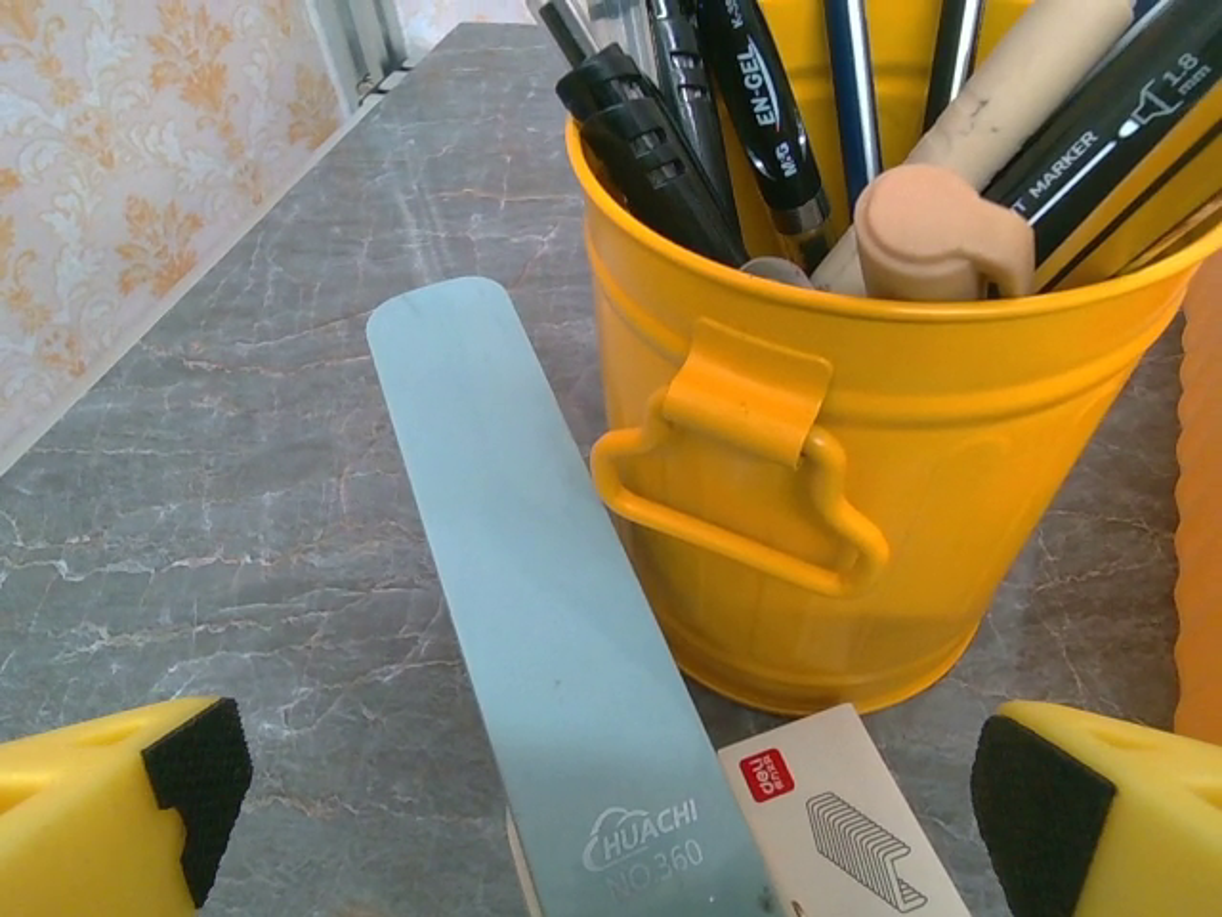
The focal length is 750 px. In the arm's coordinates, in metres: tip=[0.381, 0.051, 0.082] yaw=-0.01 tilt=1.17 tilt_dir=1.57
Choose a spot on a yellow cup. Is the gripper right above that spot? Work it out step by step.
Yellow cup: at (860, 476)
Where the gripper would land: (618, 792)
Error right in the picture ≈ 0.034 m
Error up in the picture ≈ 0.029 m
Picture right, in the arm's axes = (cos(yaw), sin(yaw)) = (cos(-0.01), sin(-0.01)) = (1.000, -0.010)
Picture up, in the arm's axes = (-sin(yaw), cos(yaw)) = (0.010, 1.000)
Move = error right * picture right + error up * picture up = 0.034 * (1.000, -0.010) + 0.029 * (0.010, 1.000) = (0.034, 0.029) m
New position = tip + move = (0.381, 0.051) + (0.034, 0.029) = (0.415, 0.080) m
Length of the move = sqrt(0.034^2 + 0.029^2) = 0.045 m
Lined up (within 0.02 m)? 0.045 >= 0.02, so no
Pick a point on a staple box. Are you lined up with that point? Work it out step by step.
Staple box: at (831, 812)
Where the gripper would land: (618, 792)
Error right in the picture ≈ 0.038 m
Error up in the picture ≈ 0.007 m (measured parallel to the ground, though from here the point appears below the landing spot)
Picture right, in the arm's axes = (cos(yaw), sin(yaw)) = (cos(-0.01), sin(-0.01)) = (1.000, -0.010)
Picture up, in the arm's axes = (-sin(yaw), cos(yaw)) = (0.010, 1.000)
Move = error right * picture right + error up * picture up = 0.038 * (1.000, -0.010) + 0.007 * (0.010, 1.000) = (0.038, 0.007) m
New position = tip + move = (0.381, 0.051) + (0.038, 0.007) = (0.419, 0.058) m
Length of the move = sqrt(0.038^2 + 0.007^2) = 0.039 m
Lined up (within 0.02 m)? 0.039 >= 0.02, so no
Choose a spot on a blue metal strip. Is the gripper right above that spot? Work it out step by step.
Blue metal strip: at (535, 631)
Where the gripper would land: (618, 792)
Error right in the picture ≈ -0.013 m
Error up in the picture ≈ 0.025 m
Picture right, in the arm's axes = (cos(yaw), sin(yaw)) = (cos(-0.01), sin(-0.01)) = (1.000, -0.010)
Picture up, in the arm's axes = (-sin(yaw), cos(yaw)) = (0.010, 1.000)
Move = error right * picture right + error up * picture up = -0.013 * (1.000, -0.010) + 0.025 * (0.010, 1.000) = (-0.013, 0.025) m
New position = tip + move = (0.381, 0.051) + (-0.013, 0.025) = (0.368, 0.076) m
Length of the move = sqrt((-0.013)^2 + 0.025^2) = 0.028 m
Lined up (within 0.02 m)? 0.028 >= 0.02, so no
